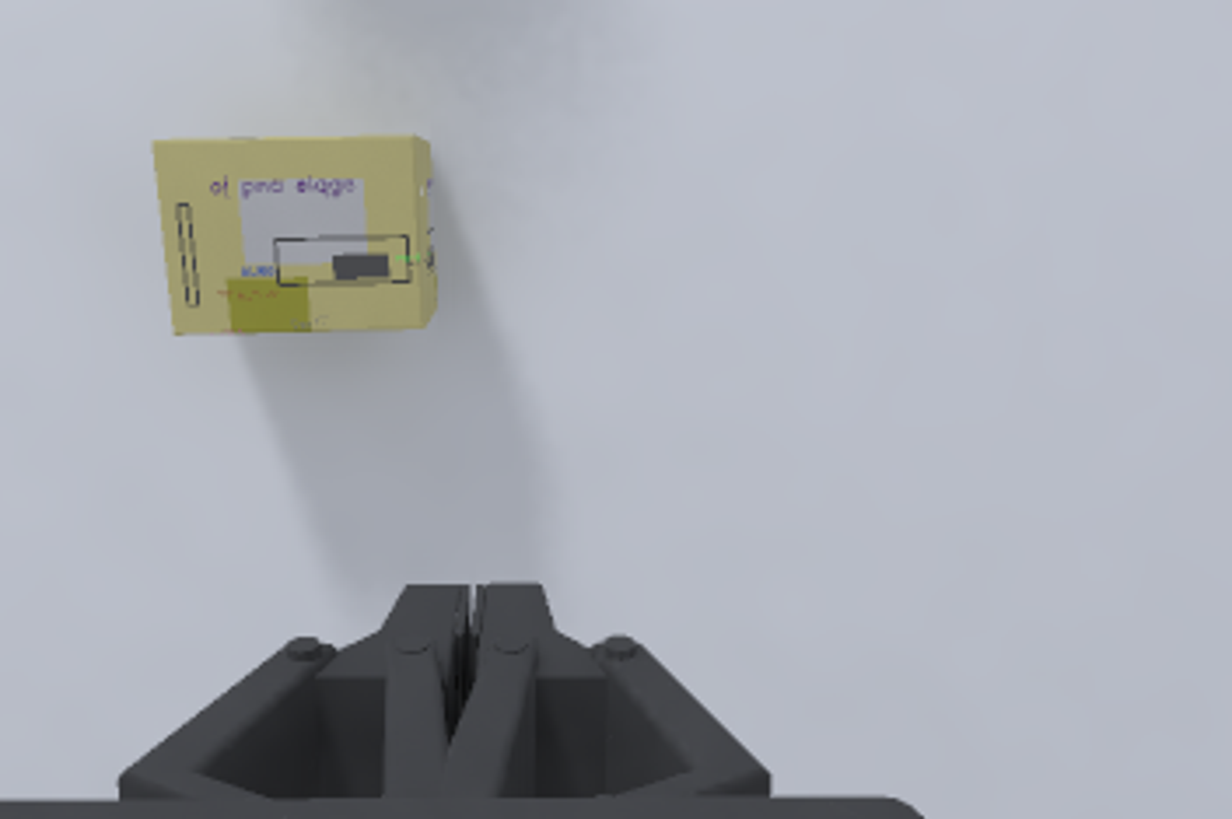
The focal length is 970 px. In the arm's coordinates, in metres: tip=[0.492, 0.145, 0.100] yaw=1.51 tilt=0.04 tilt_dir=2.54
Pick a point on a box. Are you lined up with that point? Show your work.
Box: pixel (299, 232)
Going straight down, the gripper lands at: (493, 425)
Offset right in the picture ≈ -0.048 m
Offset up in the picture ≈ 0.063 m
Picture right, in the arm's axes = (cos(yaw), sin(yaw)) = (cos(1.51), sin(1.51)) = (0.061, 0.998)
Picture up, in the arm's axes = (-sin(yaw), cos(yaw)) = (-0.998, 0.061)
Move = offset right * picture right + offset up * picture up = -0.048 * (0.061, 0.998) + 0.063 * (-0.998, 0.061) = (-0.066, -0.044) m
Target = tip + move = (0.492, 0.145) + (-0.066, -0.044) = (0.426, 0.101) m
Length of the move = sqrt((-0.066)^2 + (-0.044)^2) = 0.079 m
Lined up (within 0.02 m)? 0.079 >= 0.02, so no
